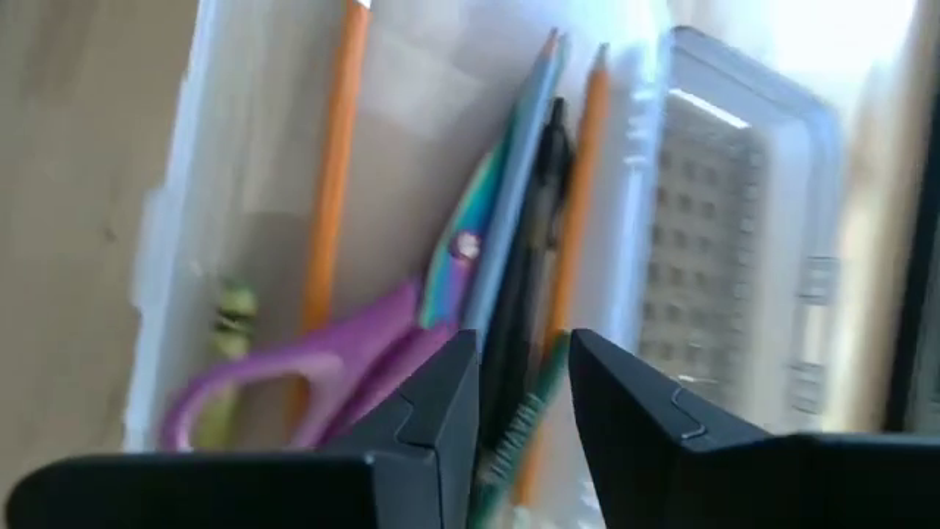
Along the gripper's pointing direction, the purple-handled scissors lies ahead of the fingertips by 1.7 centimetres.
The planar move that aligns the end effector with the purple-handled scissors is 4.3 centimetres to the left and 1.3 centimetres down.
